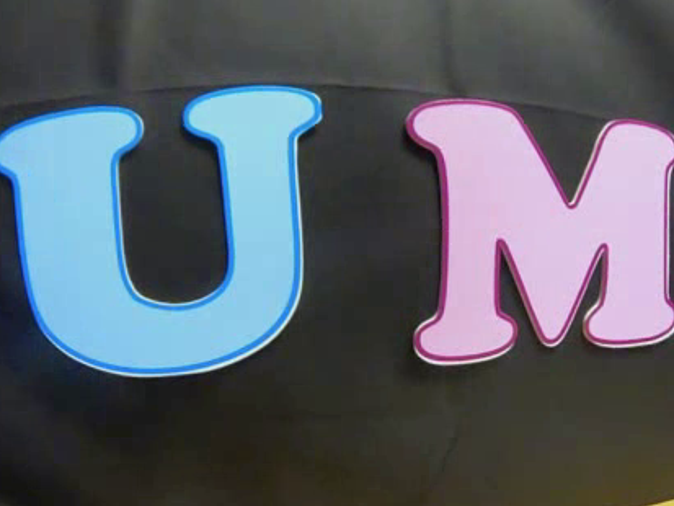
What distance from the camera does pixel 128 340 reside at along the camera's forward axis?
0.49 meters

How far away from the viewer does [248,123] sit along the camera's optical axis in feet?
1.62

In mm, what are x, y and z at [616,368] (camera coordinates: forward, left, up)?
(563, -346, -143)

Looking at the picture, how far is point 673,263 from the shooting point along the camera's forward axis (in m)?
0.55

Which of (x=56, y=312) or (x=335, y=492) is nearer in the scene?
(x=56, y=312)

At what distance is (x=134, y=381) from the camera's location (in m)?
0.52

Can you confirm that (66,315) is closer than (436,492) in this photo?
Yes

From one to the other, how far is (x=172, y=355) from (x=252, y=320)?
0.09 metres

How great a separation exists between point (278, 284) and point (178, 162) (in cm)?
17.0

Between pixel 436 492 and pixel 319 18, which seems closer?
pixel 319 18

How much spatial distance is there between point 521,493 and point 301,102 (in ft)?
1.97

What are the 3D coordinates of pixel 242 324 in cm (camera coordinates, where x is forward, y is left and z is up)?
(51.0, 9.5, -7.9)

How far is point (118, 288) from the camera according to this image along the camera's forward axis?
19.26 inches

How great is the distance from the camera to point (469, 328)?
1.752ft

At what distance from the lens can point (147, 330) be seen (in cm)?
49.7

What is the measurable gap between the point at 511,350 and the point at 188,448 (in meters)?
0.39

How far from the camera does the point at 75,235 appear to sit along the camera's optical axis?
1.571 ft

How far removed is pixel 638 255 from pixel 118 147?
1.887 feet

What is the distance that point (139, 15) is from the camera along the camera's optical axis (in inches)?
18.66

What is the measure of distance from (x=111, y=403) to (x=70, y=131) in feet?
1.11

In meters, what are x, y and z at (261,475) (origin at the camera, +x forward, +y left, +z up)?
(0.559, 0.089, -0.297)
